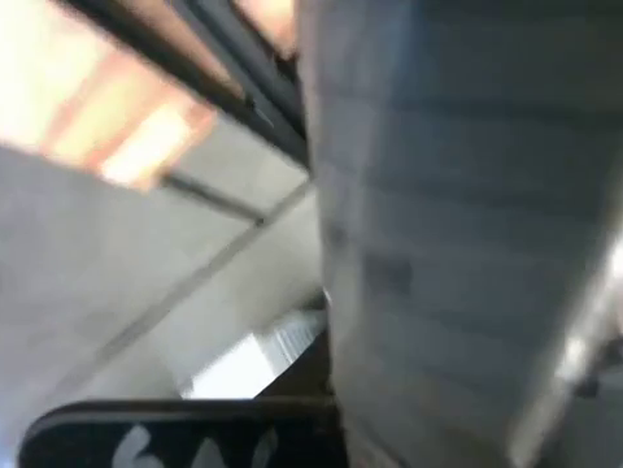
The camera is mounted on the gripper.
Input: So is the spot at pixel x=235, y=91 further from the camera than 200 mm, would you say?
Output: yes
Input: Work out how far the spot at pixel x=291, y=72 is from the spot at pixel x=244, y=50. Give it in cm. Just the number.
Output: 5.5
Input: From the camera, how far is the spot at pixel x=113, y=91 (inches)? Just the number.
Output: 12.6
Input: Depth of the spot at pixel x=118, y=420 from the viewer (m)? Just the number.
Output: 0.036
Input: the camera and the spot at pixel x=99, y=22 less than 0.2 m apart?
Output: no
